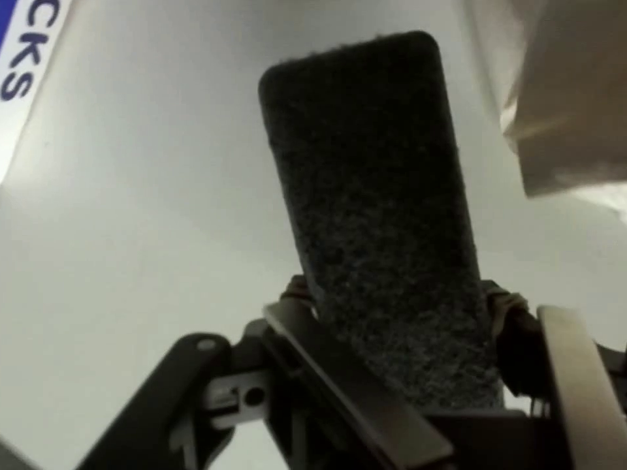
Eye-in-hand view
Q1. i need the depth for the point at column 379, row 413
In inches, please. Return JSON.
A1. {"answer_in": 3.3}

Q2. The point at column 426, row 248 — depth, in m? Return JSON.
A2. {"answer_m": 0.136}

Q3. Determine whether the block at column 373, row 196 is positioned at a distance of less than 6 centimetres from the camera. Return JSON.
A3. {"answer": false}

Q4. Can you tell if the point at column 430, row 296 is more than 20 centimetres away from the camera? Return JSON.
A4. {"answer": false}

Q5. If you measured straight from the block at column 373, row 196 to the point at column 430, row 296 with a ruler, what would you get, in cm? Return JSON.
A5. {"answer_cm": 3.4}

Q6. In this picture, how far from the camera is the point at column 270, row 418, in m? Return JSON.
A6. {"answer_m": 0.118}

